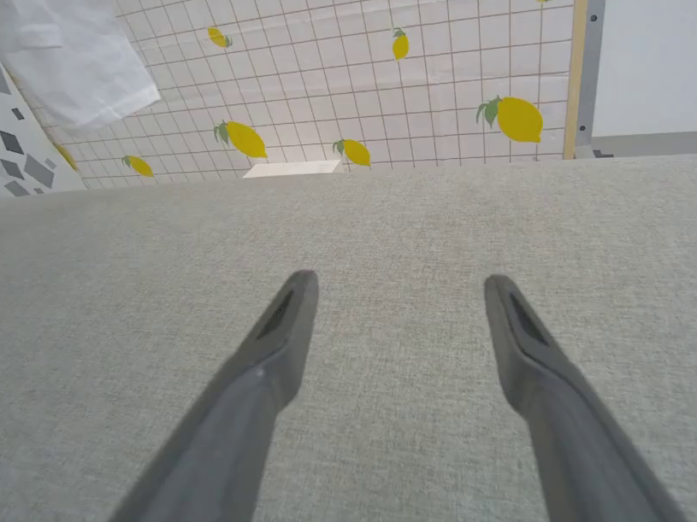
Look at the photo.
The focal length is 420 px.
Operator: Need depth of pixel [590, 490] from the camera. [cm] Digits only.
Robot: 6
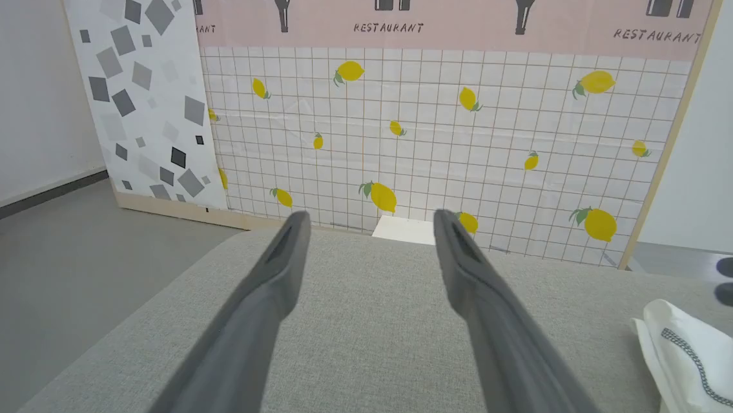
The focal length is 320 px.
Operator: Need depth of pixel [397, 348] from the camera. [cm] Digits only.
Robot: 28
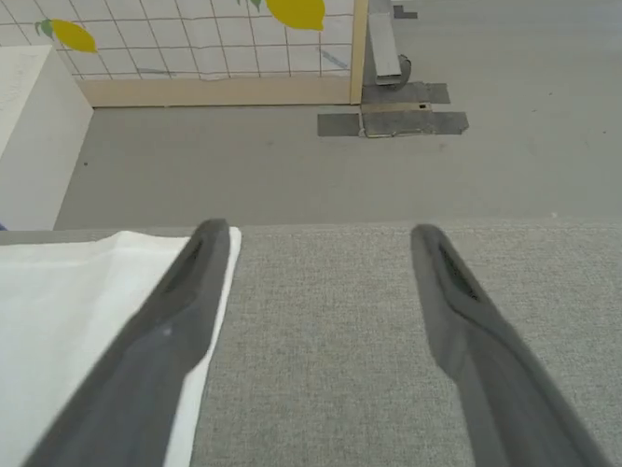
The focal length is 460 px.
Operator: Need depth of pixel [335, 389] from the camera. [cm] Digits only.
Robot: 22
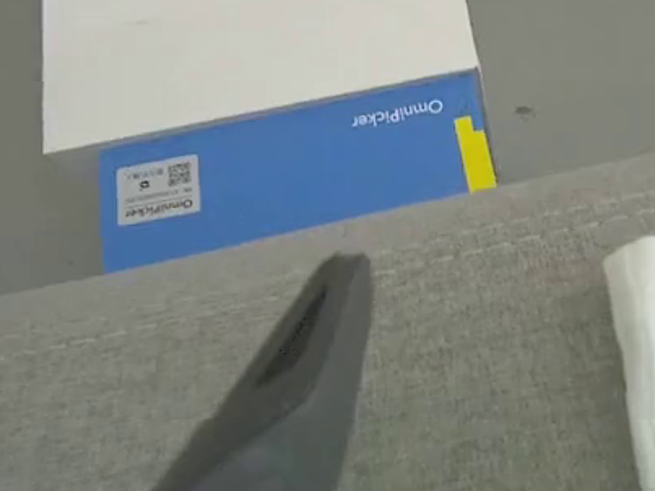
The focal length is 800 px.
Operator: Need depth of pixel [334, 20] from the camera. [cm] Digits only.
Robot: 40
